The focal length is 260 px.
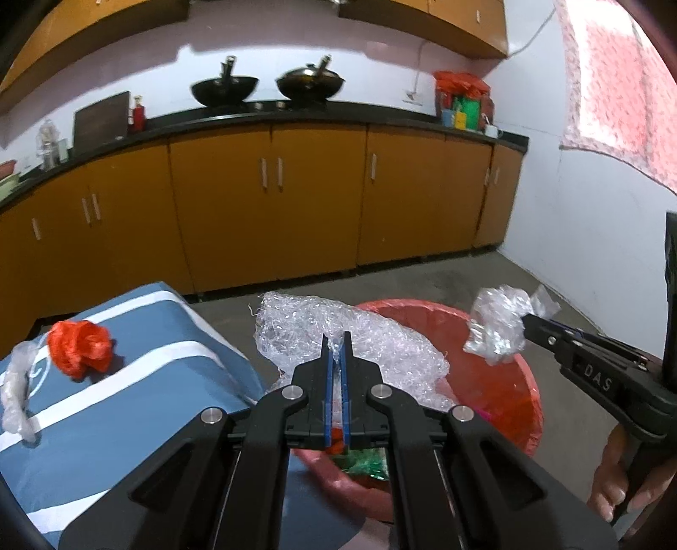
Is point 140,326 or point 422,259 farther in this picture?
point 422,259

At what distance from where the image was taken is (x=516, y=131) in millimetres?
1236

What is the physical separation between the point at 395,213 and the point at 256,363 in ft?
2.854

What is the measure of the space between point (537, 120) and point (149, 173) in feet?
6.723

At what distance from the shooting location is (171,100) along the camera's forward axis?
944mm

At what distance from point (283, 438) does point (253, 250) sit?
102.3 centimetres

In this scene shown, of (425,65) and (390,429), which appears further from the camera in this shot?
(425,65)

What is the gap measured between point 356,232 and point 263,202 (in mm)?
429

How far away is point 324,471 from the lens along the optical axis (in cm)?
15.7

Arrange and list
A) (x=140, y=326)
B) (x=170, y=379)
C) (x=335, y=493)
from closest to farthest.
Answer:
(x=335, y=493) → (x=170, y=379) → (x=140, y=326)

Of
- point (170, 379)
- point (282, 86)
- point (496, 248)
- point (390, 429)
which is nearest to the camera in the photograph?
point (390, 429)

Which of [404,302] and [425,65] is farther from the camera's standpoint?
[425,65]

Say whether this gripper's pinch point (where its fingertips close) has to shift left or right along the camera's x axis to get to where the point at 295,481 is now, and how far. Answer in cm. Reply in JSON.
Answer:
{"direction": "left", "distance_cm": 3.2}

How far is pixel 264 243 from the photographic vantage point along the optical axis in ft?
3.353

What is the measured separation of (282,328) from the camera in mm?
140

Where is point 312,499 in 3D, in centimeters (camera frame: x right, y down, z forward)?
(-1.9, 16.5, 13.9)

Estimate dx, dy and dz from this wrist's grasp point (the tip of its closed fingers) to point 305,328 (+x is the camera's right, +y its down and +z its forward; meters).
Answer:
(-0.018, -0.006, 0.010)

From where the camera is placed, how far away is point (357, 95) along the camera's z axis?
129.3 centimetres

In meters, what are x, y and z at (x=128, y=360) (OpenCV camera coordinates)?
(-0.242, 0.099, 0.217)

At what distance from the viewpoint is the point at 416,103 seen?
4.653 ft

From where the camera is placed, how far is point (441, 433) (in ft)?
0.214

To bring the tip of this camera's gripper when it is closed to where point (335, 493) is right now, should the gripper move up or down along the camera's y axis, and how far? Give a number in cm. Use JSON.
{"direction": "down", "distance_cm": 12.8}

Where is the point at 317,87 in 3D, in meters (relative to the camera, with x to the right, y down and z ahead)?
(-0.092, -0.814, 0.916)

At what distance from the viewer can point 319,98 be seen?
3.236 ft

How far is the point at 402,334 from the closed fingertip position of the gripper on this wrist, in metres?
0.040

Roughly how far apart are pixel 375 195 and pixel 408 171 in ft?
0.622

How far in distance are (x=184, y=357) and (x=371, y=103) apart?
163.5 centimetres
